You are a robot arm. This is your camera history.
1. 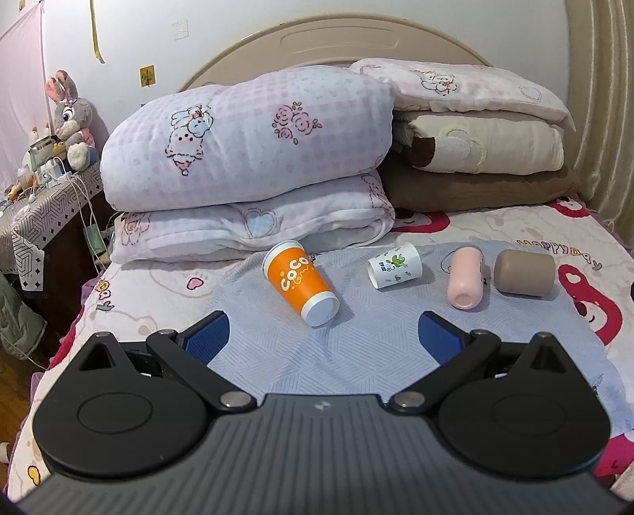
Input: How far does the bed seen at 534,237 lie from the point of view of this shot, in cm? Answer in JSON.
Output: {"value_cm": 58.8}
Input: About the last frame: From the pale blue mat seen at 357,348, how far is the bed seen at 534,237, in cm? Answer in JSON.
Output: {"value_cm": 53.6}
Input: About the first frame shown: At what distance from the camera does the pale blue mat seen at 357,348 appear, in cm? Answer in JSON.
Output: {"value_cm": 40.4}
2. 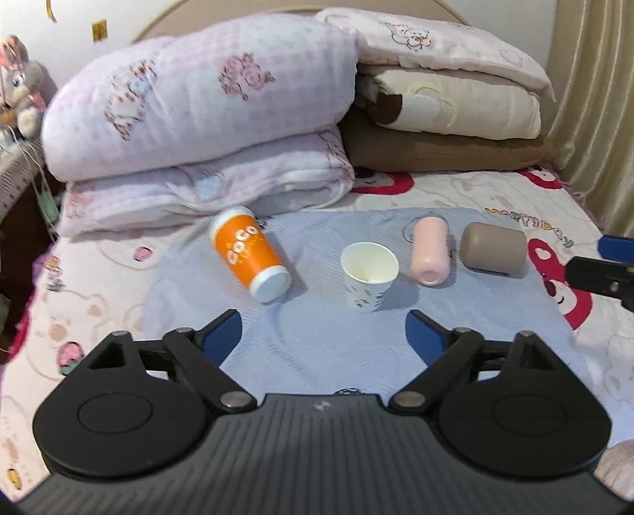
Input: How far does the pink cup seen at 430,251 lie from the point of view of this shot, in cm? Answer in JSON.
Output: {"value_cm": 40.7}
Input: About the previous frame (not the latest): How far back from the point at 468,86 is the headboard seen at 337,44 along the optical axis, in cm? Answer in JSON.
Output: {"value_cm": 25.6}
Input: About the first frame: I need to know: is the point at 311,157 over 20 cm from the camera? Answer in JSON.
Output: {"value": true}
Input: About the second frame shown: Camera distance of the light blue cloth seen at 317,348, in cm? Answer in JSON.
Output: {"value_cm": 36.4}
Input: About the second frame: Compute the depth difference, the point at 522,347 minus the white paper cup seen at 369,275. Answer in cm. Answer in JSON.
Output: {"value_cm": -30.0}
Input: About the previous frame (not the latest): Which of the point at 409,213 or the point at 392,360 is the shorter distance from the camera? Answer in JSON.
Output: {"value": "point at 392,360"}
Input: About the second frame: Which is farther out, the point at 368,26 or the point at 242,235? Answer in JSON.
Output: {"value": "point at 368,26"}
